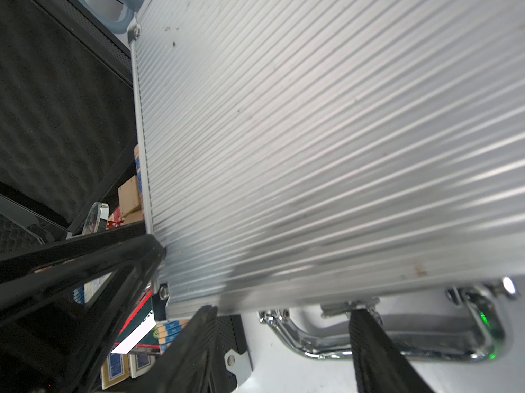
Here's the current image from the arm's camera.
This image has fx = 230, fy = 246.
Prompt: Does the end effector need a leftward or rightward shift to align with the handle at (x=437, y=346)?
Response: right

